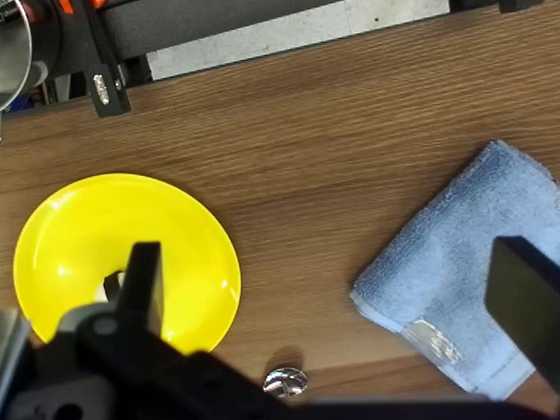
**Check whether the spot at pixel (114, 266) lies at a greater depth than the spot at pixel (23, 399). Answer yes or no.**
yes

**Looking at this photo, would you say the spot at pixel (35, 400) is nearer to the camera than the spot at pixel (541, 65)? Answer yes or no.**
yes

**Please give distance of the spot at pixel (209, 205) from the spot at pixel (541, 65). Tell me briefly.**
That's roughly 27.1 cm.

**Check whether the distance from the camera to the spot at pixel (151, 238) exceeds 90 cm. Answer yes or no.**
no

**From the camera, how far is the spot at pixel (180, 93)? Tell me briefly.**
It's roughly 45.9 cm from the lens.

